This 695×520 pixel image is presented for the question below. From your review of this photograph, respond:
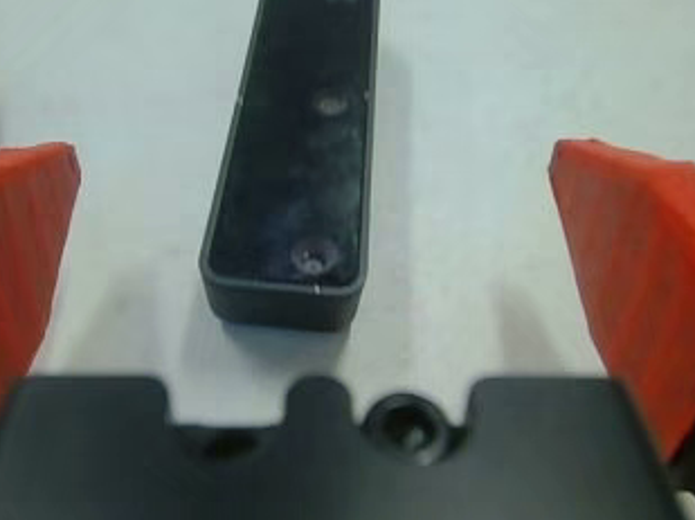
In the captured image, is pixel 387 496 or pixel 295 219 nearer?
pixel 387 496

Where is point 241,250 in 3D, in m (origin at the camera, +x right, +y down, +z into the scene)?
(-0.017, -0.002, 0.108)

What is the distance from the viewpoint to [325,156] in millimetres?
120

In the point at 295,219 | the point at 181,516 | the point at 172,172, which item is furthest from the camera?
the point at 172,172

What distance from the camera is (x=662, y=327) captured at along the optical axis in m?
0.090

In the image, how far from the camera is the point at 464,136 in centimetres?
14.9

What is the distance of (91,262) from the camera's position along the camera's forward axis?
0.404 feet

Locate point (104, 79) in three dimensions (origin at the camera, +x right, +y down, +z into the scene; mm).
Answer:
(-56, -42, 151)

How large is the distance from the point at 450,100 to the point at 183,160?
63mm

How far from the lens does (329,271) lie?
107 millimetres

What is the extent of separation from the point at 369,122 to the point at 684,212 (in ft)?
0.190

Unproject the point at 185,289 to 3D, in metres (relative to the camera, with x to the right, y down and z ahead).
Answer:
(-0.030, 0.005, 0.122)

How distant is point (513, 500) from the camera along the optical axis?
5.2cm

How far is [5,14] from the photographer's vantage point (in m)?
0.161

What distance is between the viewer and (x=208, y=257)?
107 millimetres

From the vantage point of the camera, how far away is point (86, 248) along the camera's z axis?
125 mm

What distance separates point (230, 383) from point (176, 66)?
0.082 meters

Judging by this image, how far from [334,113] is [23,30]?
8.9cm

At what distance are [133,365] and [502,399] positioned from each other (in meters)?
0.073

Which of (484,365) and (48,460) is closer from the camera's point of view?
(48,460)

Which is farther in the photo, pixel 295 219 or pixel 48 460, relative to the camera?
pixel 295 219

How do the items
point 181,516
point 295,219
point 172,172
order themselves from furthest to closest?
point 172,172 → point 295,219 → point 181,516

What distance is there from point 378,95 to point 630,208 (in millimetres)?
73
